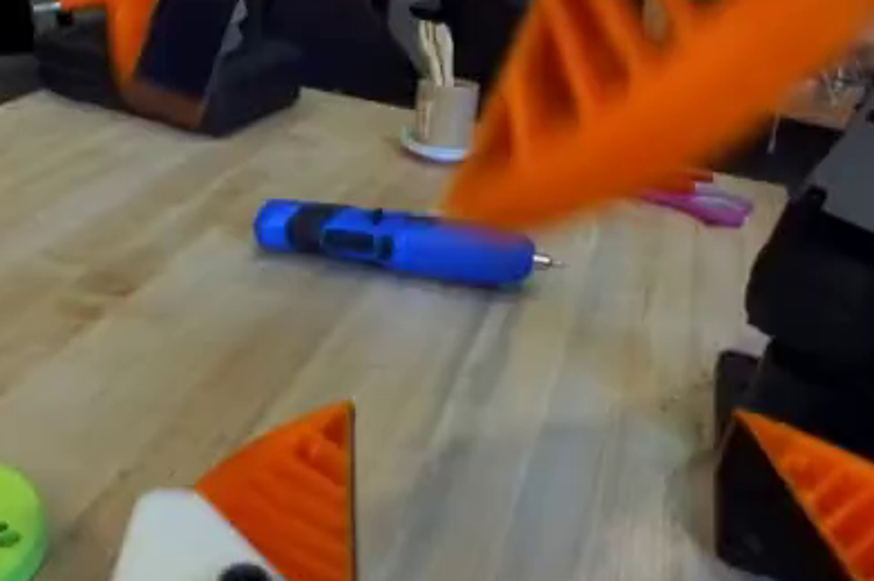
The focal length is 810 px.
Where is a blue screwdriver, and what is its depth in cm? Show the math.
Location: (399, 240)
Endpoints: (255, 215), (534, 267)
Size in the image = sqrt((534 - 255)**2 + (267 - 215)**2) = 284 px
Actual size ~ 20.8 cm
Depth = focal length * actual size / size in the image = 810 * 20.8 / 284 = 59.3 cm
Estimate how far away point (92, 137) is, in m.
0.779
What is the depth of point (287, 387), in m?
0.481
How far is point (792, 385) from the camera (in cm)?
42.1
